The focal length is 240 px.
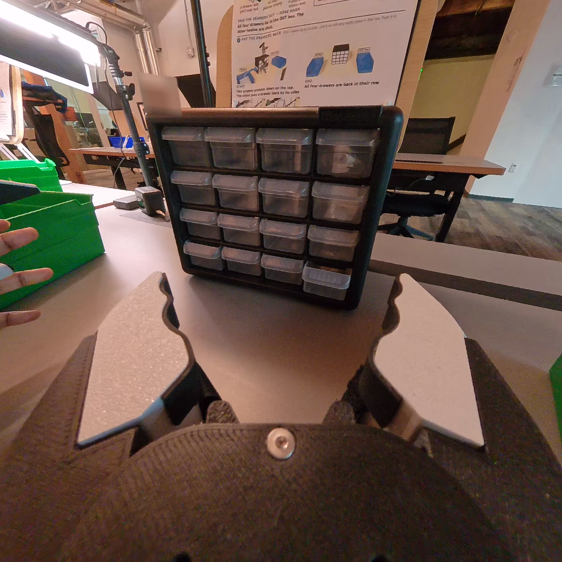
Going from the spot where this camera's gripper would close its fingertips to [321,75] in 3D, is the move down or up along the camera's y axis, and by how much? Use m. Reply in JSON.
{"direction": "up", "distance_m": 0.307}

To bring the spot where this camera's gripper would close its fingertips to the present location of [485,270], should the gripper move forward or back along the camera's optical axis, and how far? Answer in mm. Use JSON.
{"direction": "forward", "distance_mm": 260}

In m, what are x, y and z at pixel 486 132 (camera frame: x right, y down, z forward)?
(3.073, -2.231, 3.533)

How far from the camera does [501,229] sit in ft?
8.510

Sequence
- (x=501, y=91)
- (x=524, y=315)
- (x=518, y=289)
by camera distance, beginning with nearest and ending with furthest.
(x=524, y=315) < (x=518, y=289) < (x=501, y=91)

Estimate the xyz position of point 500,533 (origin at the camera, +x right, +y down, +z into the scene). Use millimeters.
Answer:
(39, 44, 42)

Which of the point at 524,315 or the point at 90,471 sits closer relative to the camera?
the point at 90,471

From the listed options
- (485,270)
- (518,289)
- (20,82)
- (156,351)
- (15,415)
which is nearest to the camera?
(156,351)

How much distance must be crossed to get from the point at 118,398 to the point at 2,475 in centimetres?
2.2

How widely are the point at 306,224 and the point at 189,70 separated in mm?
5986

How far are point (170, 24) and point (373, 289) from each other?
638.9 centimetres

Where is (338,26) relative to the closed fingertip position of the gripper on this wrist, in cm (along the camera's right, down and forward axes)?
(8.3, -35.5, 19.2)

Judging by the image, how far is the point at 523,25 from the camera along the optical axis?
3.117 meters

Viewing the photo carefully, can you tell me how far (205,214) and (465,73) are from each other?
638.3cm

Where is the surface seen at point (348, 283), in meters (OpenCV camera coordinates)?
(0.077, 0.003, 0.269)

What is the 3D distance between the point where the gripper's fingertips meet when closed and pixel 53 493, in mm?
119

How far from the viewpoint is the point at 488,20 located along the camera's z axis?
425.6 centimetres

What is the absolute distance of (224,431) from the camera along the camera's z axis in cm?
5.2

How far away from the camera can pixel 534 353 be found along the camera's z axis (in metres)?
0.254

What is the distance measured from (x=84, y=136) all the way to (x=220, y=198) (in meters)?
6.603

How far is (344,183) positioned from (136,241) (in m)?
0.434

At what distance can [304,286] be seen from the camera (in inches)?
11.89

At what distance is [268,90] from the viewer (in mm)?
400

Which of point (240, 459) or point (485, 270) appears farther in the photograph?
point (485, 270)

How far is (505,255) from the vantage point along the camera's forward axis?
0.452 metres

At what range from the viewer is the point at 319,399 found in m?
0.208

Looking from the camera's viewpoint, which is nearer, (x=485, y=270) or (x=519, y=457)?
(x=519, y=457)
